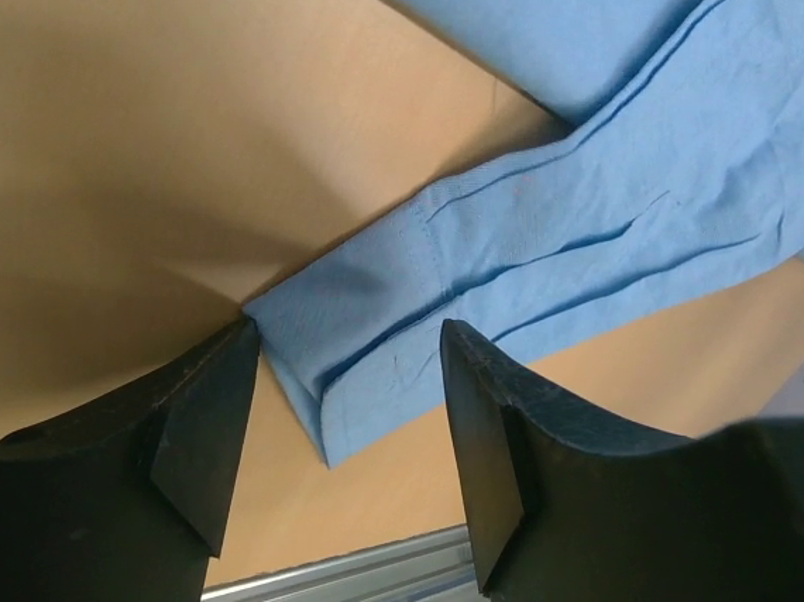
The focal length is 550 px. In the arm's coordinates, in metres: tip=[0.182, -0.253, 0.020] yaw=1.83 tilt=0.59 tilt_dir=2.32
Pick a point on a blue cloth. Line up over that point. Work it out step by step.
Blue cloth: at (676, 196)
Spot straight below the gripper: (325, 306)
Offset right in the image ≈ 0.146 m
Offset up in the image ≈ 0.000 m
Image right, in the arm's axes = (cos(yaw), sin(yaw)) = (cos(1.83), sin(1.83)) = (-0.256, 0.967)
Image up, in the arm's axes = (-sin(yaw), cos(yaw)) = (-0.967, -0.256)
Move = offset right × image right + offset up × image up = 0.146 × (-0.256, 0.967) + 0.000 × (-0.967, -0.256) = (-0.037, 0.141) m
Target = tip + move = (0.182, -0.253) + (-0.037, 0.141) = (0.145, -0.112) m
Length of the move = √((-0.037)² + 0.141²) = 0.146 m
Lined up to begin with (within 0.02 m)? 0.146 ≥ 0.02, so no
